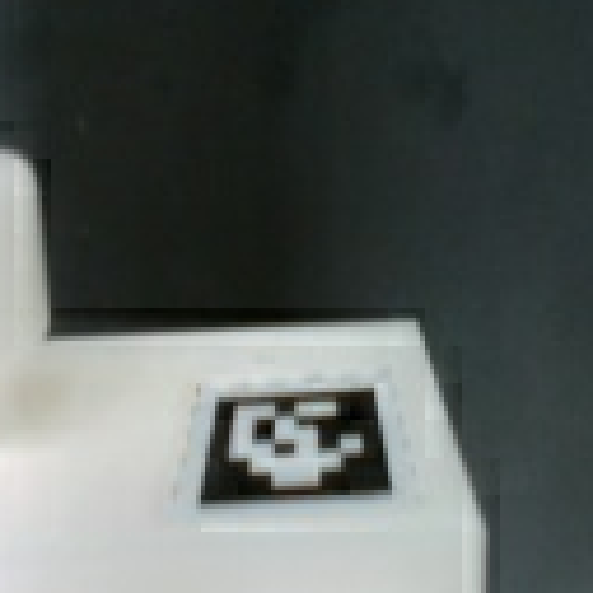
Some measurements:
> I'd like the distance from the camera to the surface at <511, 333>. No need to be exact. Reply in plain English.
That's 16 centimetres.
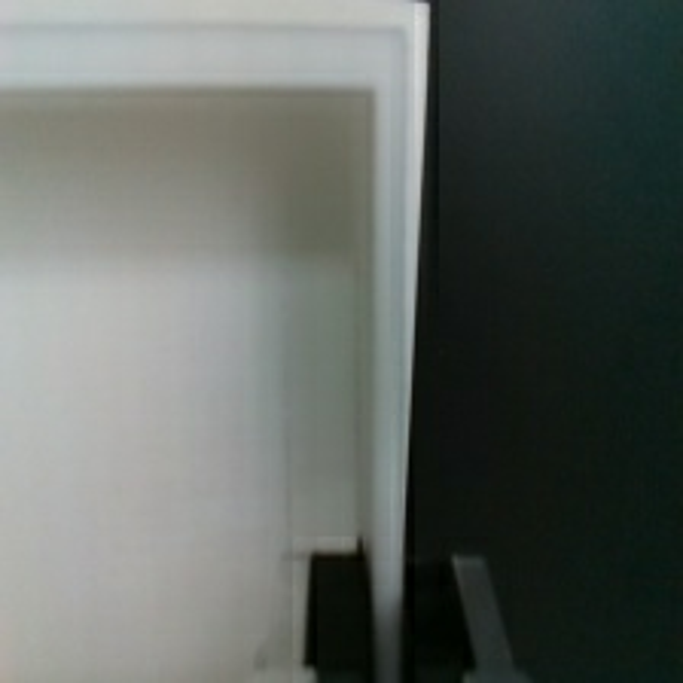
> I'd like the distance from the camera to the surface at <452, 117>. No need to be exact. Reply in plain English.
That's 18 centimetres.
